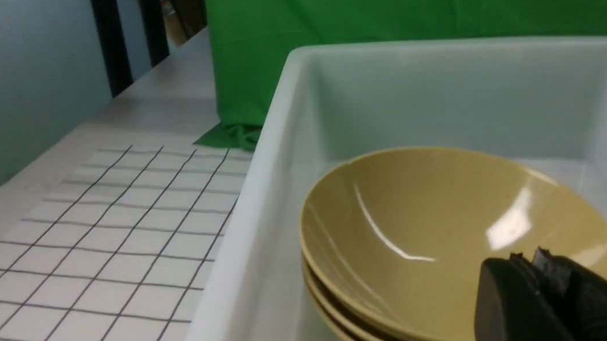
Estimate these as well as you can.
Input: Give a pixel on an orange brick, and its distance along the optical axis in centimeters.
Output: No orange brick in view, so I can't say.
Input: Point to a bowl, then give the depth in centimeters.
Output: (452, 239), 45.0 cm
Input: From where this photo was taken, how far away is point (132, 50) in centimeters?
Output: 130.3 cm.
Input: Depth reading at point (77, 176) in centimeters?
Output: 72.9 cm.
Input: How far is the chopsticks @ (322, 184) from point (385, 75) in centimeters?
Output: I can't tell, because I don't see any chopsticks.
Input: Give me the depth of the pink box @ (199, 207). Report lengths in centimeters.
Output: I can't spot any pink box.
